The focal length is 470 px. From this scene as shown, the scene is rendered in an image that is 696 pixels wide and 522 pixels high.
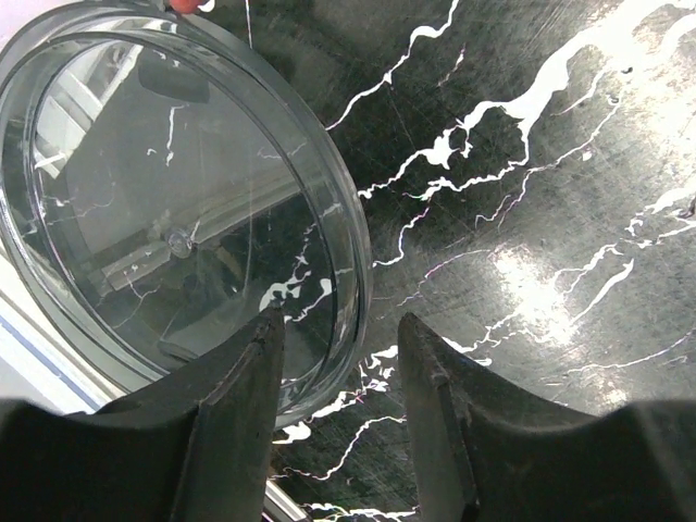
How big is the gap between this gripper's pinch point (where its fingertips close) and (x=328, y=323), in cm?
4.9

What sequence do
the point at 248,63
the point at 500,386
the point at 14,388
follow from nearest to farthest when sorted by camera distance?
the point at 500,386
the point at 248,63
the point at 14,388

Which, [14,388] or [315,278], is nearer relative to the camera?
[315,278]

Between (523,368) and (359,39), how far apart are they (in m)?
0.135

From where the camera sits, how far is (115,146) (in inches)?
7.34

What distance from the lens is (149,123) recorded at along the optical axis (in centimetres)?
17.8

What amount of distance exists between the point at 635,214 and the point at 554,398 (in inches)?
3.17

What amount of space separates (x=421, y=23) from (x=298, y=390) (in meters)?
0.127

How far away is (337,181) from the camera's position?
0.118 meters

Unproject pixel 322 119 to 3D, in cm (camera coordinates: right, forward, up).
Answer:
(-0.9, 16.2, 4.9)

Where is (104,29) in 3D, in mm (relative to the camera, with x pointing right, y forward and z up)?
(-62, 118, 59)

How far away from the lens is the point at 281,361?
0.140m

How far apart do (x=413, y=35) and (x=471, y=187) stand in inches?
2.02

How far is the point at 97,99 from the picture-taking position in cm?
17.7

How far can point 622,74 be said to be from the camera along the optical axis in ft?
0.433

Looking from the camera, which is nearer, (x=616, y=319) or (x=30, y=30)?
(x=30, y=30)

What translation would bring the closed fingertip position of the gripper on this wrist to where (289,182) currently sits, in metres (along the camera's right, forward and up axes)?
(-0.018, 0.022, 0.048)

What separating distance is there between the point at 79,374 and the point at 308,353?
0.160m

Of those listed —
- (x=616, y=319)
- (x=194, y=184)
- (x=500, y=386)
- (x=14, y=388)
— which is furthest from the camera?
(x=14, y=388)

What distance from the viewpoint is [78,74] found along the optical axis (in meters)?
0.172

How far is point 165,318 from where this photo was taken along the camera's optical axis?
21.4 cm

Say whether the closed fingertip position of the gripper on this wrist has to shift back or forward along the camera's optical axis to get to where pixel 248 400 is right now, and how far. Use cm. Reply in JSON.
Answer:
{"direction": "back", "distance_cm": 5.4}

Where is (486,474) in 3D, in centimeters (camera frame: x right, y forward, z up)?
(1.6, 5.5, -2.5)

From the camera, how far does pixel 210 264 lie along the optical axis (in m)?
0.200

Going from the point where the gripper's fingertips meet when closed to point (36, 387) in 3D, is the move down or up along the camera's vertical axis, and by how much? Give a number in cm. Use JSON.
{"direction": "down", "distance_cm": 6.1}

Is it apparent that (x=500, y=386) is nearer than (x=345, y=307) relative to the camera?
Yes

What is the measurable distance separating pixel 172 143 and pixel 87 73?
38 mm
